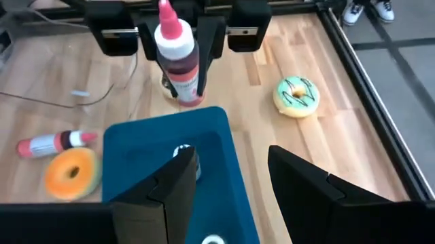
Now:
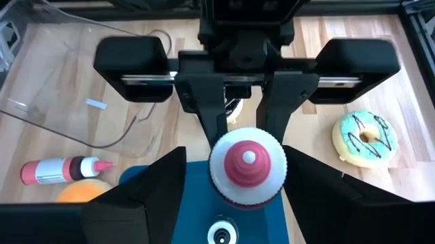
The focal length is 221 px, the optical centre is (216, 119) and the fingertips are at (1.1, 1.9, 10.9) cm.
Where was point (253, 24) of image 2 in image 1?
out of view
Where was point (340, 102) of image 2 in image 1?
[251, 51]
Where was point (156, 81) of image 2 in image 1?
[125, 33]
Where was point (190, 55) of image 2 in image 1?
[147, 11]
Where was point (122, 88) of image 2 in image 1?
[102, 42]
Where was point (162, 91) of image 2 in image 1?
[131, 48]
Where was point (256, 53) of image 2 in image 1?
[187, 7]
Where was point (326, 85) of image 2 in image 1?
[236, 33]
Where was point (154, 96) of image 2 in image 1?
[125, 51]
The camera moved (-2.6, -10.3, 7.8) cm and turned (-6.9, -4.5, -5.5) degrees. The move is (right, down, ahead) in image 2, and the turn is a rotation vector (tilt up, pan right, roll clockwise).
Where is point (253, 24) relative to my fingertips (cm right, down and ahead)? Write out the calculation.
In image 1: out of view, so can't triangulate
Depth ≈ 13.3 cm
Right of the camera = (x - centre x) · depth / focal length = (253 - 216) · 13.3 / 221 = 2.2 cm
Down from the camera = (y - centre y) · depth / focal length = (24 - 119) · 13.3 / 221 = -5.7 cm
From the fingertips = (right, down, depth) - fingertips = (2.2, -5.7, 13.3) - (1.1, 1.9, 10.9) = (1.1, -7.6, 2.4) cm
Between the fingers? no
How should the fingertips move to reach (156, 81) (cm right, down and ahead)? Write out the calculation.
In image 1: (125, 33)
Lens distortion: small
Without the rotation = (125, 33) rotated by (6.9, 4.5, 5.5) degrees = (150, -4)
Shift in y = -4 - 81 = -85 px
Pixels from centre = -4 - 119 = -123 px
Depth = (focal length · move down - pixels from centre · move ahead) / shift = (221 · (-10.3) - (-123) · 7.8) / (-85) = (-2276.3 - (-959.4)) / (-85) = -1316.9 / (-85) = 15.5 cm
Right of the camera = (x - centre x) · depth / focal length = (156 - 216) · 15.5 / 221 = -4.2 cm
Down from the camera = (y - centre y) · depth / focal length = (81 - 119) · 15.5 / 221 = -2.7 cm
From the fingertips = (right, down, depth) - fingertips = (-4.2, -2.7, 15.5) - (1.1, 1.9, 10.9) = (-5.3, -4.6, 4.6) cm
Between the fingers? no
